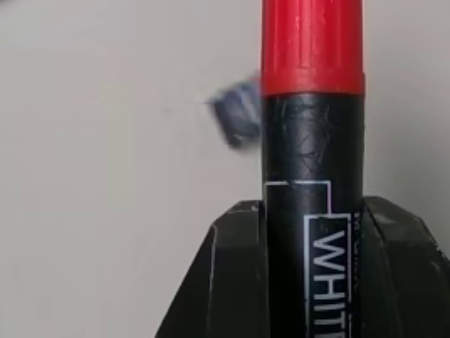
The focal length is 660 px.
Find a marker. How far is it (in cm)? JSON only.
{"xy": [314, 0], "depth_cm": 10.9}
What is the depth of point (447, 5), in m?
0.220
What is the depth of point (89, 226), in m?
0.214
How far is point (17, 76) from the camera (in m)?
0.218
